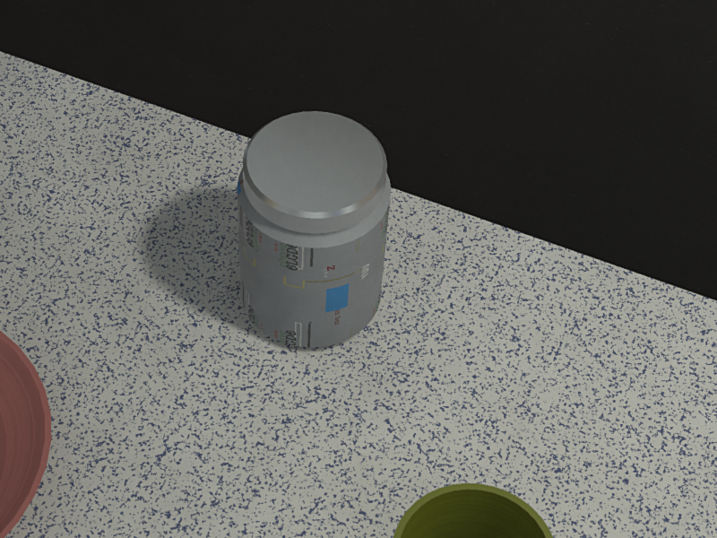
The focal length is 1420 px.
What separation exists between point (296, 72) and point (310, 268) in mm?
561

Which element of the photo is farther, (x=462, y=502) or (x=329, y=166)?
(x=329, y=166)

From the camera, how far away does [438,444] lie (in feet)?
2.323

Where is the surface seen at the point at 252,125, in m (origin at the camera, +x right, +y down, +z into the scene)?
(-0.097, -0.130, 1.292)

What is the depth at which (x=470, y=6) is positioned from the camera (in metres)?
1.084

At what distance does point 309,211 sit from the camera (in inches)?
25.86

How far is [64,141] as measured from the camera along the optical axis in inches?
32.37

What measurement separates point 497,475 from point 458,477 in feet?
0.064

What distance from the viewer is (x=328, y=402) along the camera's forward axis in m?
0.720

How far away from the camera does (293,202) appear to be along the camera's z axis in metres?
0.660

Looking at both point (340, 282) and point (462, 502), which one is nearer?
point (462, 502)

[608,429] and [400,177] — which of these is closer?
[608,429]

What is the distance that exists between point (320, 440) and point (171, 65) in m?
0.646

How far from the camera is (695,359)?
0.747 meters

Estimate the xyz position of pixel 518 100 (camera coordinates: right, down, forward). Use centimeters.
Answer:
(12.8, -13.5, 113.6)

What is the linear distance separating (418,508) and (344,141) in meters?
0.191

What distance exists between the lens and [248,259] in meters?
0.703
